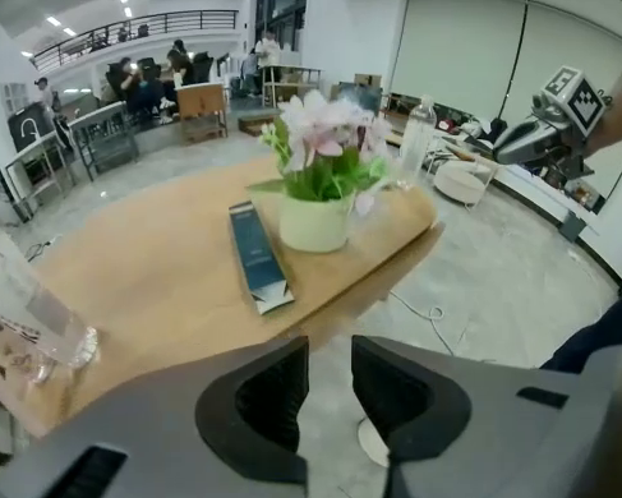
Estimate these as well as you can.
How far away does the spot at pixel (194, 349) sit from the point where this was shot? Its depth is about 0.17 m.
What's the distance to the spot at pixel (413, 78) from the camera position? Roughly 2.11 m.
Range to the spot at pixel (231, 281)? Its depth is about 0.23 m.
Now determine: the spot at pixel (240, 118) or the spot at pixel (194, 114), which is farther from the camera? It's the spot at pixel (240, 118).
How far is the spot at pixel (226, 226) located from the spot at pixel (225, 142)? roughly 2.54 m
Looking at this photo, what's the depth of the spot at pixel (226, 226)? Maybe 0.30 m.
